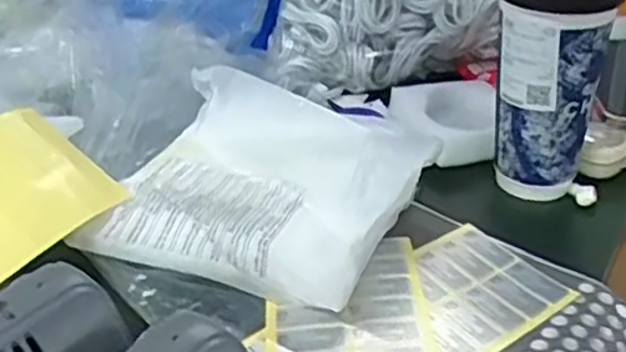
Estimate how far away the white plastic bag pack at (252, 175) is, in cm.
56.2
